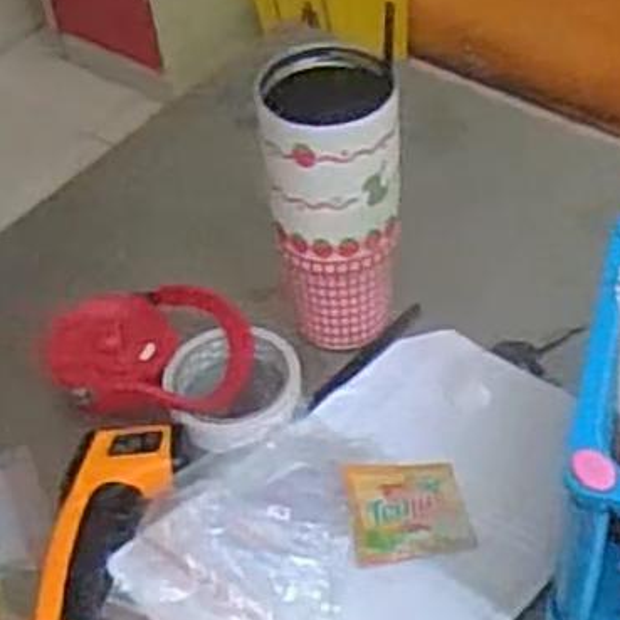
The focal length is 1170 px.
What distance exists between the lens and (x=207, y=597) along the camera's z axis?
717 mm

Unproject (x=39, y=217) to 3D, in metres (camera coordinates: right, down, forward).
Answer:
(-0.226, -0.077, 0.989)

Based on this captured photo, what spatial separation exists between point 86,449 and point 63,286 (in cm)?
26.2

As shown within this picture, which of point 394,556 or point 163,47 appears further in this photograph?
point 163,47

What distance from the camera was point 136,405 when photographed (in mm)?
821

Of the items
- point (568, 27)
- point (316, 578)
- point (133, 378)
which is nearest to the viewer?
point (316, 578)

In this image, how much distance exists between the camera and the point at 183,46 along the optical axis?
2.475 m

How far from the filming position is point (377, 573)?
72.8 centimetres

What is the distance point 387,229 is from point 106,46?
1817 mm

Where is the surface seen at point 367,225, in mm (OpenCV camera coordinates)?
(38, -56, 774)

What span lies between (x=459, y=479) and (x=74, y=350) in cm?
27.9

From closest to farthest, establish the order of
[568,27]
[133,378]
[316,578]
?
[316,578] < [133,378] < [568,27]

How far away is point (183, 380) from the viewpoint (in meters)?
0.836

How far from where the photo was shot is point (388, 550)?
732mm

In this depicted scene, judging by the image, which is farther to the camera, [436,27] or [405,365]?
[436,27]

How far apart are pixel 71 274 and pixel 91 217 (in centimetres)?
5.2

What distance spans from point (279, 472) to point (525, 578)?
0.169 metres

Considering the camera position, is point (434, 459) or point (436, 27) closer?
point (434, 459)

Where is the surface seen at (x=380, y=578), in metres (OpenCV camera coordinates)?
(0.044, 0.167, 0.725)

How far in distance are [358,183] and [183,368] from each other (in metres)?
0.197

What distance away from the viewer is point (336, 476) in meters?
0.760

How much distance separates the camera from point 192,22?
243.6 cm

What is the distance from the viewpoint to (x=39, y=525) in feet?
2.575
